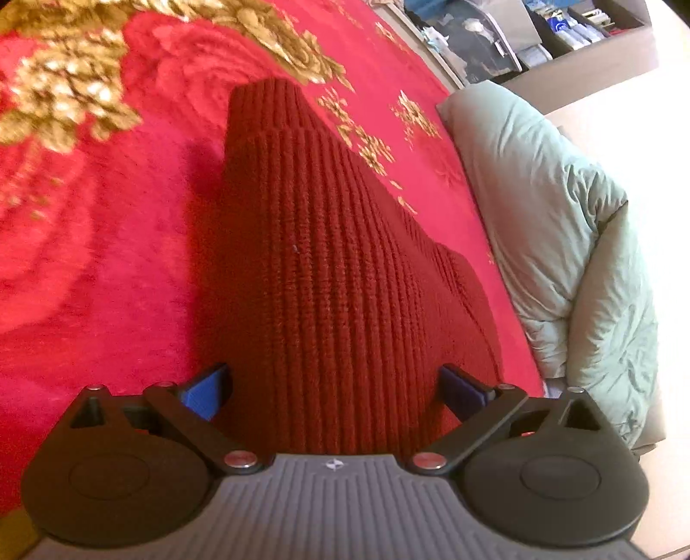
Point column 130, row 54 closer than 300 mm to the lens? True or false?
true
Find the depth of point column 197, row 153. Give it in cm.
roughly 19.1 cm
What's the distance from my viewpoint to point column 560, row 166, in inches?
roughly 24.2 in
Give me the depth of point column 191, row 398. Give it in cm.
roughly 9.5 cm
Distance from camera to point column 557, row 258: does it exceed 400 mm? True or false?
true
